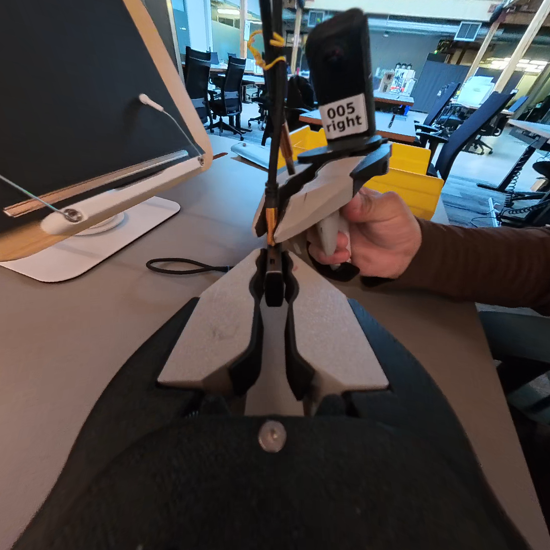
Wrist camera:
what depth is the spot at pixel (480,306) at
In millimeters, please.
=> 1307
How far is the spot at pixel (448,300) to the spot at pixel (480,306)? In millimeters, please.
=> 1384
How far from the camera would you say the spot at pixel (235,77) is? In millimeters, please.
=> 3201
